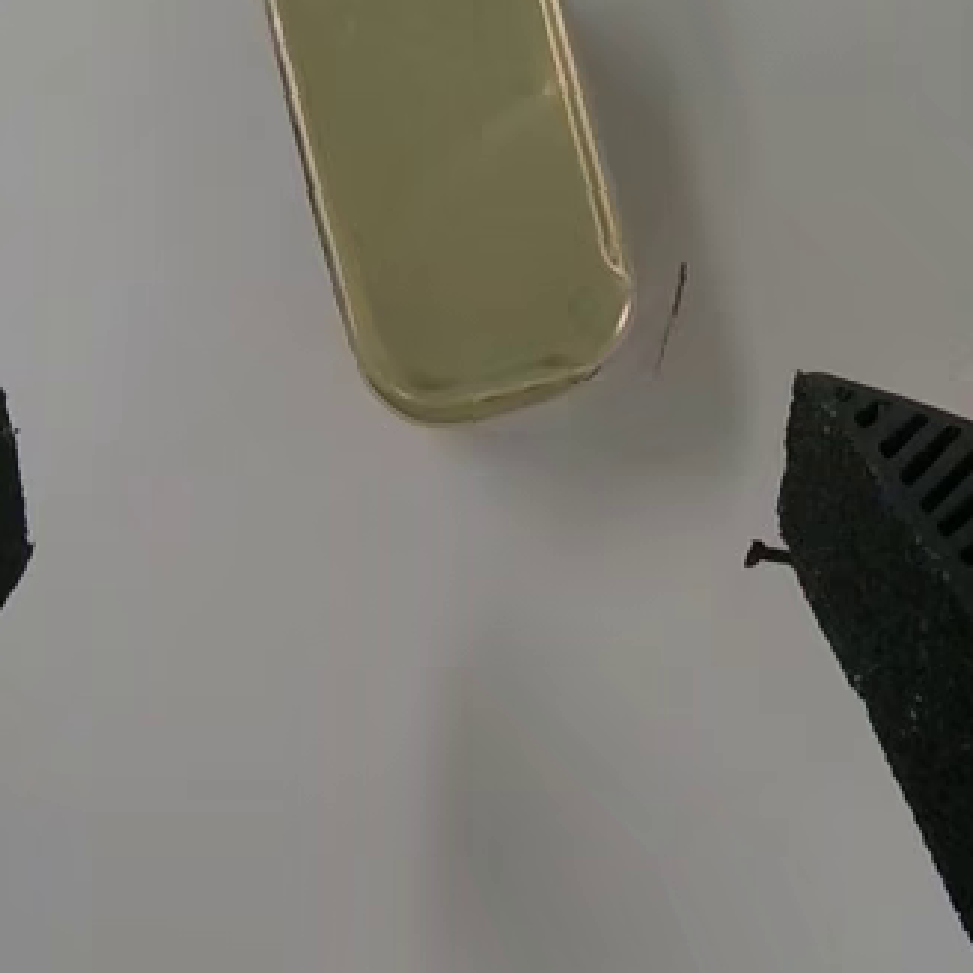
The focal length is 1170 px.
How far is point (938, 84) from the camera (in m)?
0.25
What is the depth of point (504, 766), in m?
0.25
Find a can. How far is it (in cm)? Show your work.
Pixel: (447, 132)
Edge pixels: (305, 167), (585, 97)
Apparent size = sqrt((585 - 305)^2 + (167 - 97)^2) = 289 px
Real size: about 5.0 cm
Distance = focal length * real size / apparent size = 1170 * 5.0 / 289 = 20.2 cm
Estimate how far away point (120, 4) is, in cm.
25.2
